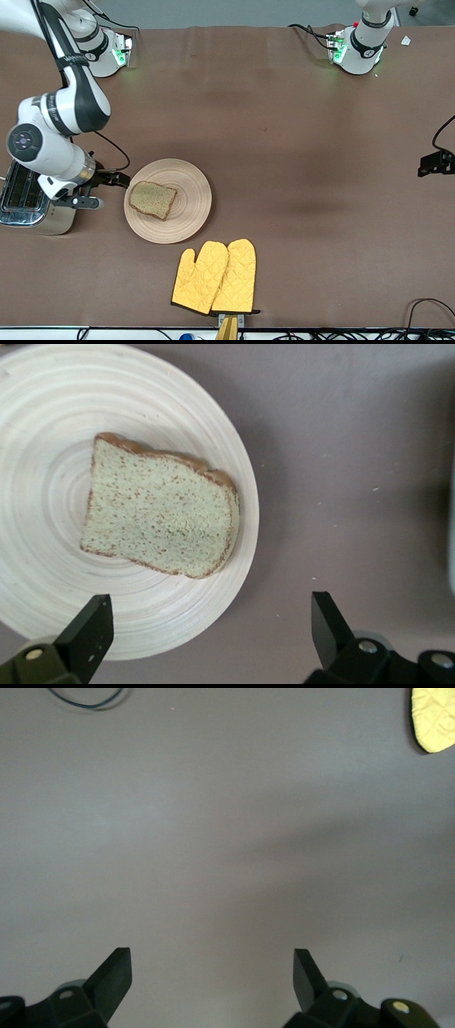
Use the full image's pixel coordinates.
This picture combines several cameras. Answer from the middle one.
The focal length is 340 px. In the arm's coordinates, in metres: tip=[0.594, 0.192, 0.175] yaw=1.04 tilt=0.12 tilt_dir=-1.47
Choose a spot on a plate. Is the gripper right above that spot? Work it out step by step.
Plate: at (23, 440)
Where the gripper would land: (233, 519)
Error right in the picture ≈ -0.200 m
Error up in the picture ≈ 0.067 m
Picture right, in the arm's axes = (cos(yaw), sin(yaw)) = (cos(1.04), sin(1.04)) = (0.506, 0.862)
Picture up, in the arm's axes = (-sin(yaw), cos(yaw)) = (-0.862, 0.506)
Move = error right × picture right + error up × picture up = -0.200 × (0.506, 0.862) + 0.067 × (-0.862, 0.506) = (-0.159, -0.138) m
New position = tip + move = (0.594, 0.192) + (-0.159, -0.138) = (0.435, 0.054) m
Distance to move = √((-0.159)² + (-0.138)²) = 0.211 m
Lined up (within 0.02 m)? 0.211 ≥ 0.02, so no
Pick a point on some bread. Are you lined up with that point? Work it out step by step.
Bread: at (160, 514)
Where the gripper would land: (233, 519)
Error right in the picture ≈ -0.068 m
Error up in the picture ≈ -0.002 m
Picture right, in the arm's axes = (cos(yaw), sin(yaw)) = (cos(1.04), sin(1.04)) = (0.506, 0.862)
Picture up, in the arm's axes = (-sin(yaw), cos(yaw)) = (-0.862, 0.506)
Move = error right × picture right + error up × picture up = -0.068 × (0.506, 0.862) + (-0.002) × (-0.862, 0.506) = (-0.033, -0.060) m
New position = tip + move = (0.594, 0.192) + (-0.033, -0.060) = (0.561, 0.132) m
Distance to move = √((-0.033)² + (-0.060)²) = 0.068 m
Lined up (within 0.02 m)? 0.068 ≥ 0.02, so no
